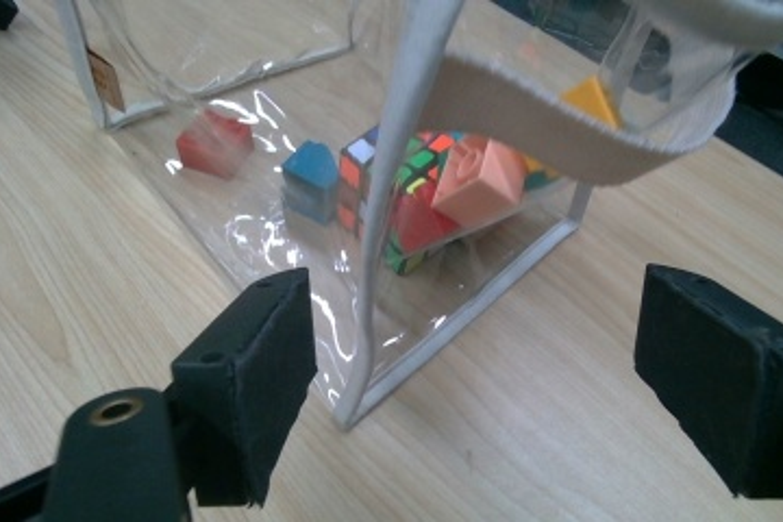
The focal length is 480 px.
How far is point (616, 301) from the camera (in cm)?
29.0
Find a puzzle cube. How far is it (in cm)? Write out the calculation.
Position in the image: (309, 170)
Edge pixels: (309, 142), (309, 216)
Apparent span = 216 - 142 = 74 px
Real span ≈ 4.3 cm
Depth = focal length * real span / apparent span = 480 * 4.3 / 74 = 27.9 cm
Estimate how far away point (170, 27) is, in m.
0.369
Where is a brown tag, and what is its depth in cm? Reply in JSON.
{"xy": [103, 70], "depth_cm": 25.3}
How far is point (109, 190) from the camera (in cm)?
26.7
